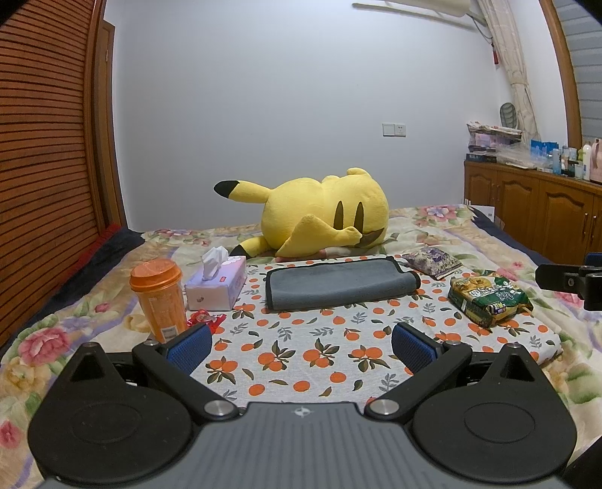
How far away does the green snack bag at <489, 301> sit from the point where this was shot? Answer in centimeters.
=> About 40 centimeters.
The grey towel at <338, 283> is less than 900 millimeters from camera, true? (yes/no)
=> Yes.
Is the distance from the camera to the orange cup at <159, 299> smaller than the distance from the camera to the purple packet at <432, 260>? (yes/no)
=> Yes.
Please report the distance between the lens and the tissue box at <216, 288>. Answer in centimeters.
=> About 50 centimeters.
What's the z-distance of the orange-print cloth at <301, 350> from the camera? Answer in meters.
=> About 0.40 meters.
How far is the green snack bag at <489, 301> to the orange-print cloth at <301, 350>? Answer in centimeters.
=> About 33 centimeters.
